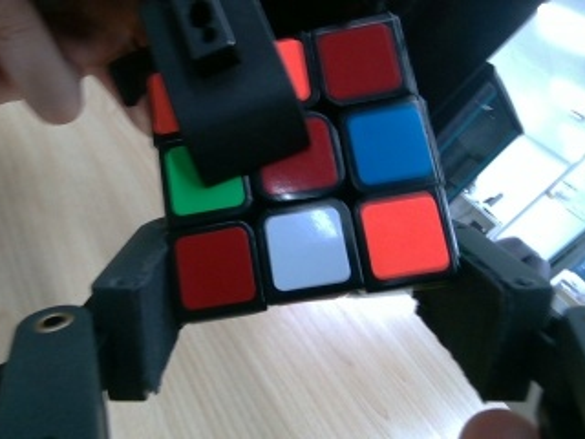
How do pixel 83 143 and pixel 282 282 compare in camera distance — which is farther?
pixel 83 143

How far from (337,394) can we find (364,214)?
8.51 inches

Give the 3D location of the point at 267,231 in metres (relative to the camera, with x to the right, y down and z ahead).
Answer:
(-0.005, 0.003, 0.085)

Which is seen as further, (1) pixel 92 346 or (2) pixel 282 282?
(2) pixel 282 282

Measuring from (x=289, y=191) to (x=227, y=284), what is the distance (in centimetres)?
2.4

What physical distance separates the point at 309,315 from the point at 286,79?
0.262 m

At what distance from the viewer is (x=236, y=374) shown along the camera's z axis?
214mm

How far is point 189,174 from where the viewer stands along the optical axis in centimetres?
8.4

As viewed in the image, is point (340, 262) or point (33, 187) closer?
point (340, 262)

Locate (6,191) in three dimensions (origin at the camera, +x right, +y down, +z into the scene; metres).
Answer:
(-0.153, -0.015, 0.202)

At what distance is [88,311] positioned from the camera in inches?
2.58

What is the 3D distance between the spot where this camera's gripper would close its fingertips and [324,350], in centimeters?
19.9

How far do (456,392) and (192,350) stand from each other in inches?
11.55

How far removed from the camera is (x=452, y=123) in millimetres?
1408

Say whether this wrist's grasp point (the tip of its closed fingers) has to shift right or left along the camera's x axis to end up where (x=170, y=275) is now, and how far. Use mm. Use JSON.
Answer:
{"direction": "left", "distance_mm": 25}

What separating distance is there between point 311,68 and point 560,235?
14.946 feet

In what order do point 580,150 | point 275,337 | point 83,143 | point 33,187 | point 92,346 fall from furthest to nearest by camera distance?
point 580,150, point 83,143, point 275,337, point 33,187, point 92,346

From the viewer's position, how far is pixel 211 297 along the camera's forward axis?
0.071m

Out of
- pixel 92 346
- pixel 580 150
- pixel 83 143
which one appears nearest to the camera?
pixel 92 346

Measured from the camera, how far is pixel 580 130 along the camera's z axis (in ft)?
12.905

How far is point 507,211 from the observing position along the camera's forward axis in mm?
4147

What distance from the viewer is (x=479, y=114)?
158.3 cm

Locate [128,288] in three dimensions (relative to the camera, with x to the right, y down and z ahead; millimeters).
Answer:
(-26, 11, 62)

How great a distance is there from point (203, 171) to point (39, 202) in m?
0.181

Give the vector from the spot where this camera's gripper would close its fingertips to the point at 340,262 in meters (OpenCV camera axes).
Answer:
(0.008, 0.003, -0.028)

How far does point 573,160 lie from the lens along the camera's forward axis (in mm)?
3981

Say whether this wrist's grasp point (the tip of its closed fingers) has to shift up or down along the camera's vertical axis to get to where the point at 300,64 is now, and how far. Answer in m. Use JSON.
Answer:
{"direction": "up", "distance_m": 0.041}
